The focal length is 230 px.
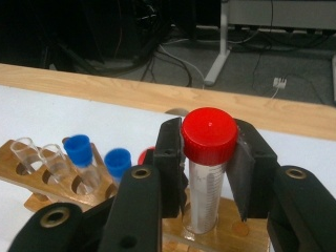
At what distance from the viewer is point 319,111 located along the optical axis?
339 mm

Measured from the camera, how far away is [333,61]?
55.57 inches

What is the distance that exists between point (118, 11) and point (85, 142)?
1.454 meters

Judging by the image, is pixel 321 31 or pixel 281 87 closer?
pixel 281 87

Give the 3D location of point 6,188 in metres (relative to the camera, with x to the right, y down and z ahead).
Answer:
(-0.200, 0.077, 0.294)

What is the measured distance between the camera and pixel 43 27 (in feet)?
4.595

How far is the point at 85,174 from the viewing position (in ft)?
0.558

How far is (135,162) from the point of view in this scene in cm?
29.5

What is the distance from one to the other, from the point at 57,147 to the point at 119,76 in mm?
1544

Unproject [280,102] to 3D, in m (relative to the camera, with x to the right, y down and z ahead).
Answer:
(0.186, -0.039, 0.367)

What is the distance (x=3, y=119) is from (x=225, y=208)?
40.7 cm

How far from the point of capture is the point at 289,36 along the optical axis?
1.770 meters

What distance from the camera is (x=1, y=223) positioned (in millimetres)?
260

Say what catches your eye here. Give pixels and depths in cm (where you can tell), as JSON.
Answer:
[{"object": "wooden rack", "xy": [6, 162], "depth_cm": 20.6}, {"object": "red-capped tube", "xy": [209, 135]}]

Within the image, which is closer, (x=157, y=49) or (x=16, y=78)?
(x=16, y=78)

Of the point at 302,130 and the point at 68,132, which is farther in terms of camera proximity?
the point at 68,132

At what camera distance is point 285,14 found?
1341 mm

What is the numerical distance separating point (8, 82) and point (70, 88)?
16.5cm
